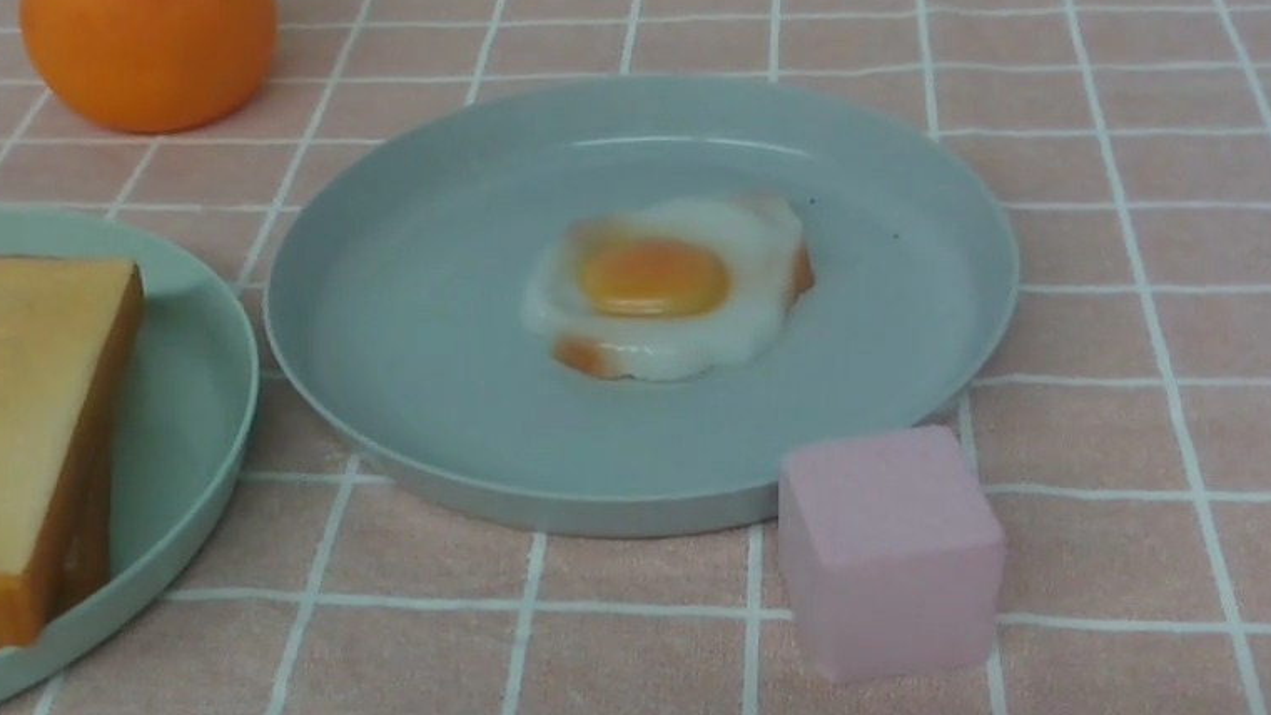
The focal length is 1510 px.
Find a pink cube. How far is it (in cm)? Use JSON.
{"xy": [891, 540], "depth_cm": 28.0}
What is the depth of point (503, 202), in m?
0.432
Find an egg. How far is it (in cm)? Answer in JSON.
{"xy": [667, 281], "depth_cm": 38.7}
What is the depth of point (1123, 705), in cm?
29.2
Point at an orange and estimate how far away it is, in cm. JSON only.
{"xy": [147, 25], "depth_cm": 44.6}
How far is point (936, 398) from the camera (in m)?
0.339
